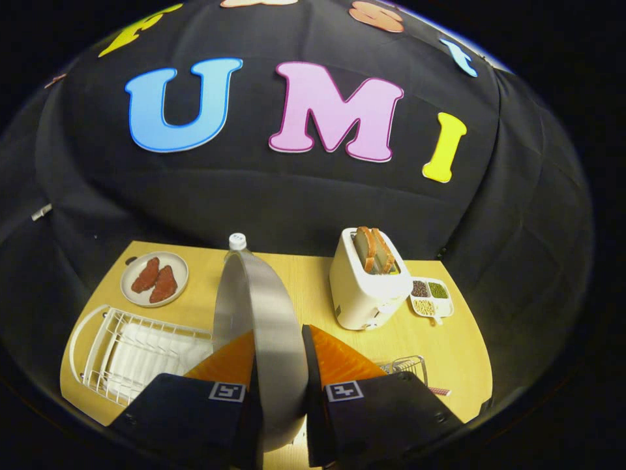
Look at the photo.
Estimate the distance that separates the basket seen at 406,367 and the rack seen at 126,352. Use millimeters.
They're about 569 millimeters apart.

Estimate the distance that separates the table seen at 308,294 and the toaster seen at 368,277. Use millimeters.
They're about 186 millimeters apart.

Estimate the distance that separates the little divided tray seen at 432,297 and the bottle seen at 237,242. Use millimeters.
They're about 515 millimeters apart.

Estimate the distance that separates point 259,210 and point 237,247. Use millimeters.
They're about 286 millimeters apart.

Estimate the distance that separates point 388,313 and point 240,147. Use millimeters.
They're about 554 millimeters apart.

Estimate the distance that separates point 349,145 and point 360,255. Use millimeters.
They're about 339 millimeters apart.

